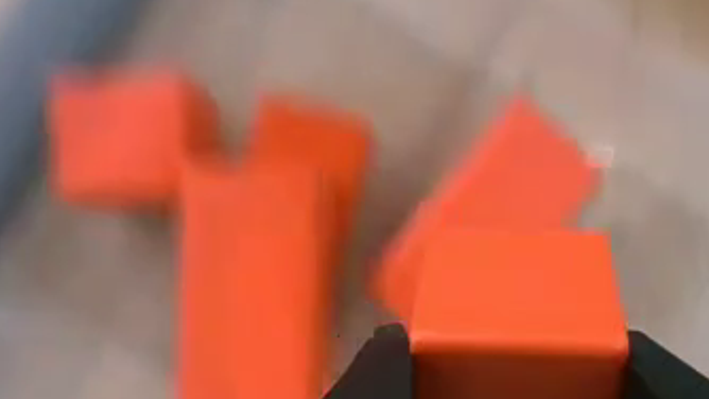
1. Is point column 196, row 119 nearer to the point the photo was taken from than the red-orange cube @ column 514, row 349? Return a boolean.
false
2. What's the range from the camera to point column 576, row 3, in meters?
0.202 m
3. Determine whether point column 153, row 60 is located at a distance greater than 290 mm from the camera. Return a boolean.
false
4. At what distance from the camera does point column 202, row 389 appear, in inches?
7.0 in
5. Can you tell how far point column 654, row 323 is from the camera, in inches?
7.5 in
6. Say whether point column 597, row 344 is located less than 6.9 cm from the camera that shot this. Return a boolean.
false
